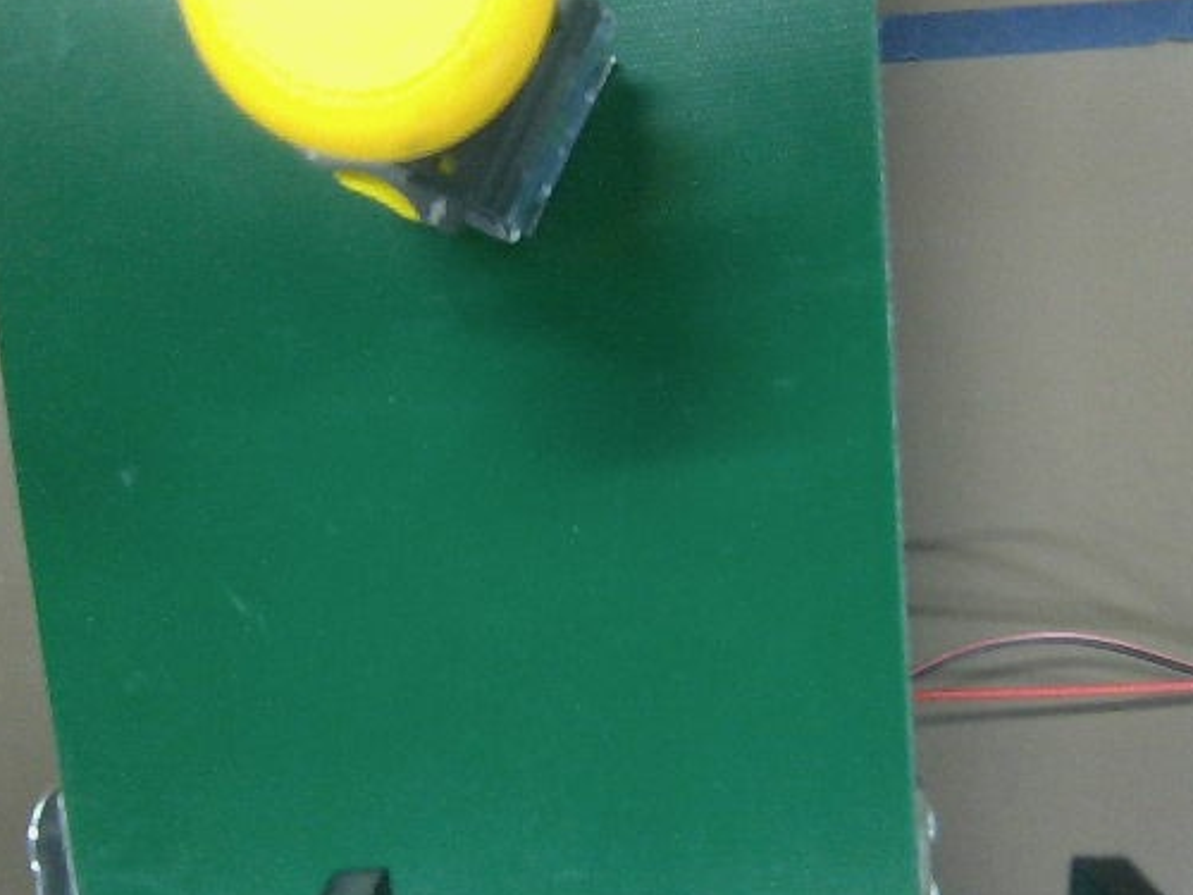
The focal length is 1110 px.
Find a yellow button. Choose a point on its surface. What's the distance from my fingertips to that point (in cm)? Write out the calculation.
Where the fingertips would meet: pixel (723, 886), depth: about 16.0 cm
Yellow button: pixel (368, 34), depth: about 10.9 cm
Ahead = object depth - fingertip depth = 10.9 - 16.0 = -5.1 cm
Right of the fingertips: about -3.9 cm
Down from the fingertips: about -10.2 cm
Total distance = sqrt(ahead^2 + right^2 + down^2) = sqrt((-5.1)^2 + (-3.9)^2 + (-10.2)^2) = 12.1 cm
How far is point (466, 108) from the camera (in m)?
0.114
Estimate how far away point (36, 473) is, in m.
0.187
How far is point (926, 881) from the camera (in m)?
0.198
